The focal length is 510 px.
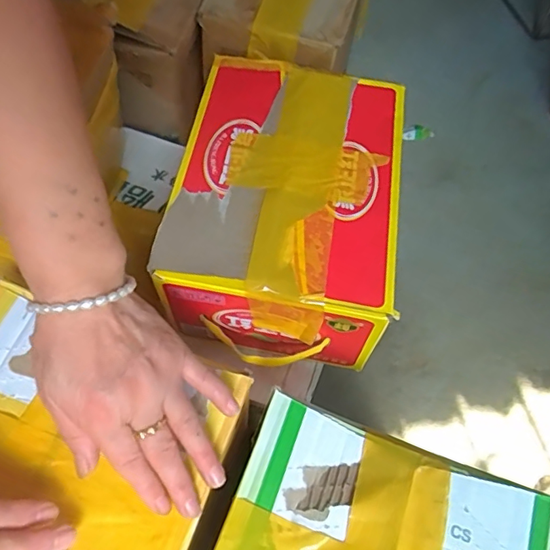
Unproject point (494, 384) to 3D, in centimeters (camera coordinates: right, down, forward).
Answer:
(31.0, 15.5, 72.7)

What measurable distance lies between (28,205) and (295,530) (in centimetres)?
24.9

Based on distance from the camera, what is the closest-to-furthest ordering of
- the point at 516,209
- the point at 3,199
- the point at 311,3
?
the point at 3,199 < the point at 311,3 < the point at 516,209

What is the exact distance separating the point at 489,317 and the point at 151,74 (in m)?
0.580

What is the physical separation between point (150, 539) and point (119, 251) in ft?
0.587

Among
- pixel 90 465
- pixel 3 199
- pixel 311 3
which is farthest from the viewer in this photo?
pixel 311 3

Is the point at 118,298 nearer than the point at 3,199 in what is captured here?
No

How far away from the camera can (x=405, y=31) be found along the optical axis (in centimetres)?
134.5

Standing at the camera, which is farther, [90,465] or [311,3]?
[311,3]

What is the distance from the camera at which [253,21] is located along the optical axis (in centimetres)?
59.8

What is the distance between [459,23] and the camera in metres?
1.235

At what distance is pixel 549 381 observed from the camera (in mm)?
732

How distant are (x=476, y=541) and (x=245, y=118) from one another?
14.63 inches

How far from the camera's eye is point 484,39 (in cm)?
115.5

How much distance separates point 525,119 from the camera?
1.020m

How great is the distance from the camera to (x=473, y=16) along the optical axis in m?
1.202

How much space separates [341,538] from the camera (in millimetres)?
320

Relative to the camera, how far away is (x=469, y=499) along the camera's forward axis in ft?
1.091

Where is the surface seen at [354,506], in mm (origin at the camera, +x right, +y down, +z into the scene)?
(51, 148, 329)

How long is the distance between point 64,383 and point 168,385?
2.34 inches

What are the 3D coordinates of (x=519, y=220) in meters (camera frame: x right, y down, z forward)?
(0.407, -0.090, 0.858)

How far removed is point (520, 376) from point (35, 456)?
641 millimetres

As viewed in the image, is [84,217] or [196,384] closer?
[84,217]
